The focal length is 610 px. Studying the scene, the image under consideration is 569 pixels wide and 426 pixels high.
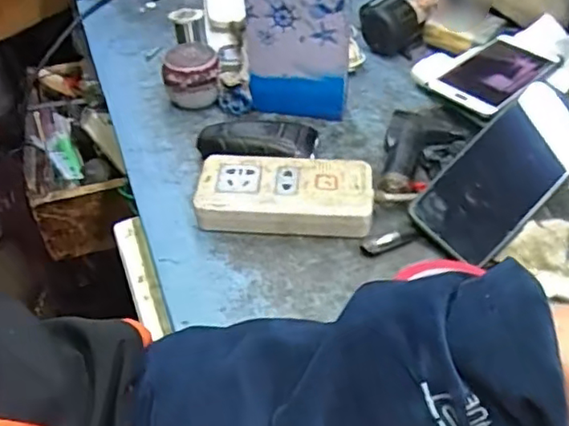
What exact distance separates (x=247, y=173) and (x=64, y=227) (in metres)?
0.297

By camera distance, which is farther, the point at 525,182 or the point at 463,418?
the point at 525,182

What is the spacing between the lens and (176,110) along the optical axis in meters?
0.661

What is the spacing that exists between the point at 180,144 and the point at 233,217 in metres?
0.146

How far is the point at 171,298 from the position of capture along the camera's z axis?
0.486 meters

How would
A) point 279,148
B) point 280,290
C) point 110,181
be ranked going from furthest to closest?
point 110,181
point 279,148
point 280,290

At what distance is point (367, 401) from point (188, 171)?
1.161 ft

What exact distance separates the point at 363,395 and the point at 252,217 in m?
0.244

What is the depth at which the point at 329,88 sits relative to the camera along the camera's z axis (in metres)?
0.617

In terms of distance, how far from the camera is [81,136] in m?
0.762

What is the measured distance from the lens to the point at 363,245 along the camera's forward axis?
0.507 m

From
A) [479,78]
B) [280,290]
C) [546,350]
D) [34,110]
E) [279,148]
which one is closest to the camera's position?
[546,350]

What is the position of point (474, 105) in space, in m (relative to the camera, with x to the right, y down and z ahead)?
(0.188, -0.107, 0.606)

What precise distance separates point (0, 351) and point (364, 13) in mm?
588

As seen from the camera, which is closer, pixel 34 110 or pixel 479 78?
pixel 479 78

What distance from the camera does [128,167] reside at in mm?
609

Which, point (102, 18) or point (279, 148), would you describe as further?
point (102, 18)

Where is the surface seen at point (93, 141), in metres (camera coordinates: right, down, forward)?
(-0.234, -0.088, 0.750)

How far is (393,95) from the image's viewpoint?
67.1 centimetres

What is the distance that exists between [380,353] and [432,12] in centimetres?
57.5

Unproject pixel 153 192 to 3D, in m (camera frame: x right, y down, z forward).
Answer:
(-0.123, -0.020, 0.576)

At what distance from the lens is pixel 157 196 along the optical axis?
57.0cm

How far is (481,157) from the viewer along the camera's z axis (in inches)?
19.97
